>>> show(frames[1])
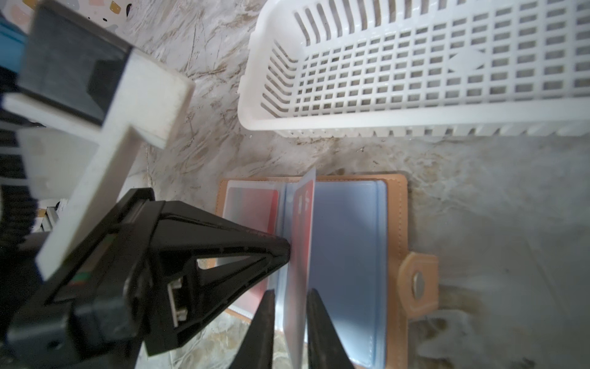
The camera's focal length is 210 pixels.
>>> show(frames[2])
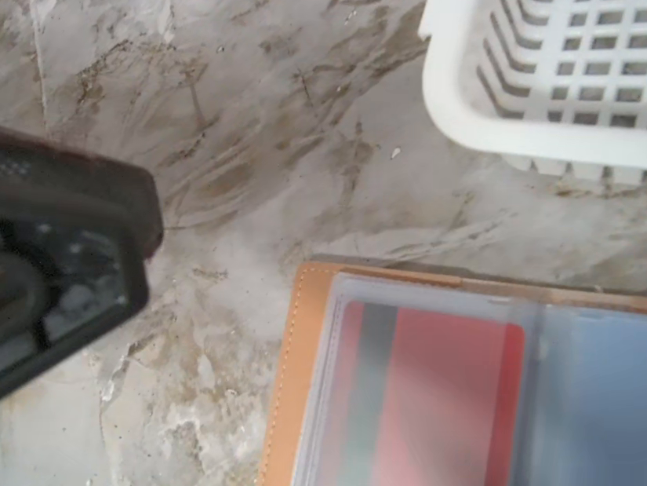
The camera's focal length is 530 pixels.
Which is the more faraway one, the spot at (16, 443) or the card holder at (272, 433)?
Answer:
The spot at (16, 443).
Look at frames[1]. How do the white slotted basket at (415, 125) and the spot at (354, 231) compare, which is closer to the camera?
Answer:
The white slotted basket at (415, 125).
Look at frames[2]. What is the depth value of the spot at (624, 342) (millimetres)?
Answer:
About 130 mm.
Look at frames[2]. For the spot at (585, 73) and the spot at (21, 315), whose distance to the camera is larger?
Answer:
The spot at (585, 73).
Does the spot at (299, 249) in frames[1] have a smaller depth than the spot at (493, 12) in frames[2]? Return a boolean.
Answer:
True
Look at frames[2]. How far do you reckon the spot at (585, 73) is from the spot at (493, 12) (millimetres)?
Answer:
About 34 mm.
